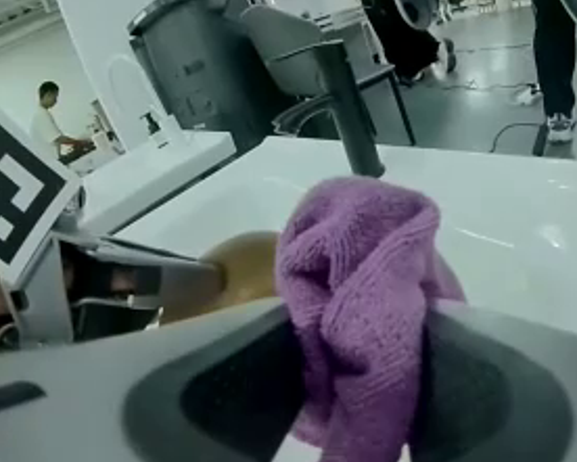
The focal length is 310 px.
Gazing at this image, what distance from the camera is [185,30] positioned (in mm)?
1055

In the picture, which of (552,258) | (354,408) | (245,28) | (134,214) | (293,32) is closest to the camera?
(354,408)

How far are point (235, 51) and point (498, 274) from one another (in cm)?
123.4

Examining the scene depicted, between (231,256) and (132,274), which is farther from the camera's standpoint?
(231,256)

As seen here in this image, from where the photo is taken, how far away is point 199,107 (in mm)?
1264

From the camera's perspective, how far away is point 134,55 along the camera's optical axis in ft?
4.305

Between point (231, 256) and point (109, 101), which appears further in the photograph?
point (109, 101)

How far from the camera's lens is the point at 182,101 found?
50.89 inches

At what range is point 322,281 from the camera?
0.096 m

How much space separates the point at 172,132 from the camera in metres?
0.891

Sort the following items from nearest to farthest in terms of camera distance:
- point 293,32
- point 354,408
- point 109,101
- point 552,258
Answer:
1. point 354,408
2. point 552,258
3. point 293,32
4. point 109,101

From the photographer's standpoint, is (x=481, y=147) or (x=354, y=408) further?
(x=481, y=147)

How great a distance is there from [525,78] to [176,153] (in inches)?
74.25

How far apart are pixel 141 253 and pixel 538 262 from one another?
0.272 metres

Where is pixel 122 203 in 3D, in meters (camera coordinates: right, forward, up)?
(-0.370, 0.686, 0.046)

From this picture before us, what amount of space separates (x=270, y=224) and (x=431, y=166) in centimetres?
21.5

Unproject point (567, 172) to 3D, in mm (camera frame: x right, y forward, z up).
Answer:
(251, 216, 38)

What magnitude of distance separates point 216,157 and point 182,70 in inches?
26.47

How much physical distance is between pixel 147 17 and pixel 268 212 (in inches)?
45.40

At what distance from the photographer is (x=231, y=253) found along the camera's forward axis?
0.800 feet

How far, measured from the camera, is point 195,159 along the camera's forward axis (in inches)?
29.36

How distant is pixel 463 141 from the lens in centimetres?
122.7

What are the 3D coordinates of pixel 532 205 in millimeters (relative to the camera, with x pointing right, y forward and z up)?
(206, 223, 10)
